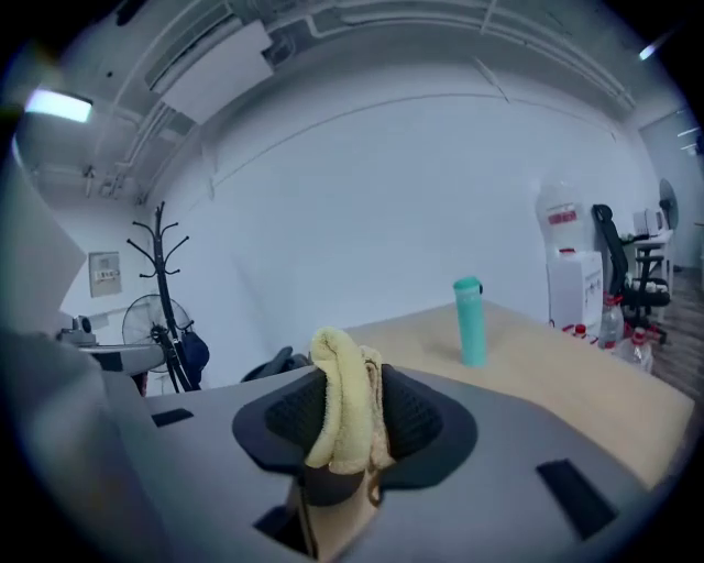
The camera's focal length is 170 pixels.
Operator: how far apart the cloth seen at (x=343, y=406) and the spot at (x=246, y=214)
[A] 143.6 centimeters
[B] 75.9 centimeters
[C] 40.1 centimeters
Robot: A
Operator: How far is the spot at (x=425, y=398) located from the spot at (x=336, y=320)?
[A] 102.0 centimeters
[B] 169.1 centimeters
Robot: A
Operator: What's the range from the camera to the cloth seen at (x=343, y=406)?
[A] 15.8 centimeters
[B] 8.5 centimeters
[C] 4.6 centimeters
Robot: B
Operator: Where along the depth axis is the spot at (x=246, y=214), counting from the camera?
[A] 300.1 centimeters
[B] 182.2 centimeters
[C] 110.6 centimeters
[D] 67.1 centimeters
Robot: C
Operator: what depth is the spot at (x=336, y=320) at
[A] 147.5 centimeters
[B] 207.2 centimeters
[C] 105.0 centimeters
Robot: C
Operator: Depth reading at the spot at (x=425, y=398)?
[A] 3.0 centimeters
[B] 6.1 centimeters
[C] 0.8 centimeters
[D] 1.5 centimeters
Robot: B
